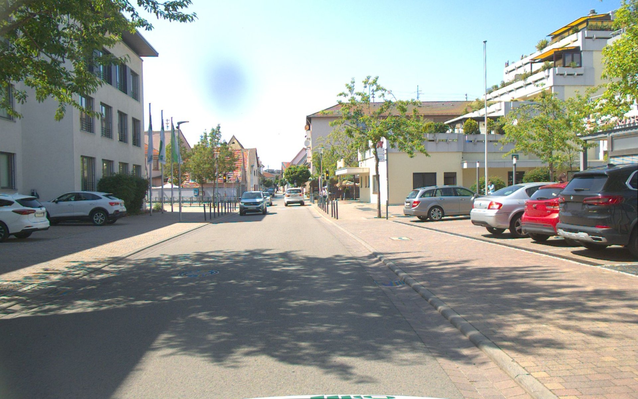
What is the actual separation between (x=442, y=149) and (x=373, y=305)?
119 feet

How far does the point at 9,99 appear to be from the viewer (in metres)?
12.5

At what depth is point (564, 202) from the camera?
11.4 meters

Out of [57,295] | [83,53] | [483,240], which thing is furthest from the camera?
[483,240]

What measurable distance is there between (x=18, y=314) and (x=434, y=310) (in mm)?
5395

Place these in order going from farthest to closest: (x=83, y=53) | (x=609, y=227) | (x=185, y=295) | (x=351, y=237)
(x=351, y=237) → (x=83, y=53) → (x=609, y=227) → (x=185, y=295)

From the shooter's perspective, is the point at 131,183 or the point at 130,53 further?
the point at 131,183

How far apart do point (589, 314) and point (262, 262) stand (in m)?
6.45

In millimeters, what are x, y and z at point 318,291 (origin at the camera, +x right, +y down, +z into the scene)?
(-79, 1337, 7937)

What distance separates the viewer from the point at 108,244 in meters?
15.3

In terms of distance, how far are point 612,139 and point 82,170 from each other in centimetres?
2663

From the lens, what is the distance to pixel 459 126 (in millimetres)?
46180

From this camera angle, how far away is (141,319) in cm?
631

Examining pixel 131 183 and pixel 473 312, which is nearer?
pixel 473 312

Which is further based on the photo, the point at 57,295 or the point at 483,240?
the point at 483,240

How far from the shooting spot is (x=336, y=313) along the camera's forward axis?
6.55 meters

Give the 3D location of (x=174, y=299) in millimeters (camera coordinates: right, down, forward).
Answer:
(-2117, 1384, 7573)

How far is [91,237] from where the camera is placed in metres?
17.6

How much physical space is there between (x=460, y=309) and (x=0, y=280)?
7589mm

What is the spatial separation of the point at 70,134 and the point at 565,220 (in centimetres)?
2473

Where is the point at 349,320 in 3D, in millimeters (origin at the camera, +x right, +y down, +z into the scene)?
(292, 1367, 6228)

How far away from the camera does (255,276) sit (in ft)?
30.5

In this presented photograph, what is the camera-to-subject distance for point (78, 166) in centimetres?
2807
